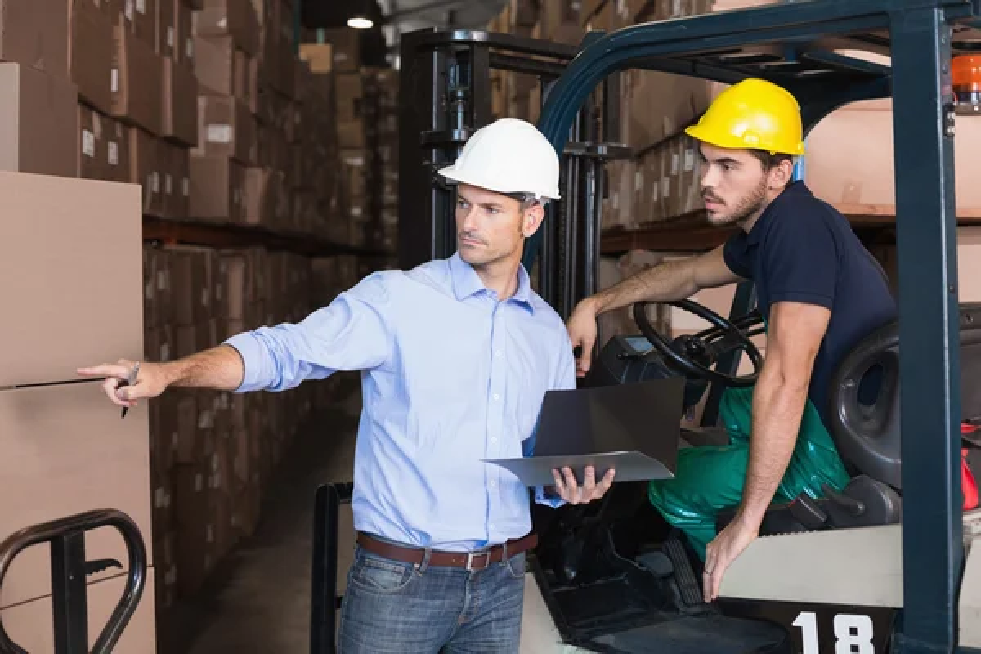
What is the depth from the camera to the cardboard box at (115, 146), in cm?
444.1
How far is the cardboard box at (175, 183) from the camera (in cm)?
555.9
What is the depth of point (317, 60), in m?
10.77
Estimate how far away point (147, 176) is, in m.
4.99
